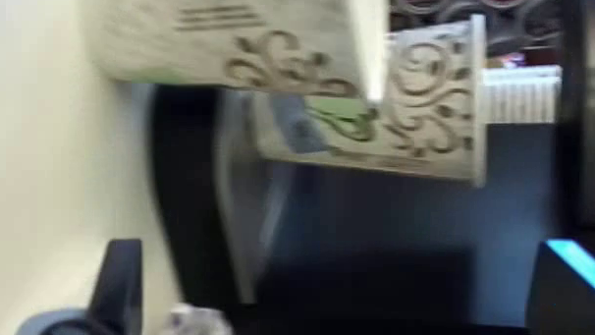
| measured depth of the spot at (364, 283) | 41.2 centimeters |
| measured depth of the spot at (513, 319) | 37.6 centimeters |
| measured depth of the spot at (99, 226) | 29.1 centimeters |
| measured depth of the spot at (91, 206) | 28.5 centimeters |
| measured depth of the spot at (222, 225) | 36.4 centimeters |
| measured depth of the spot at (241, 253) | 38.1 centimeters |
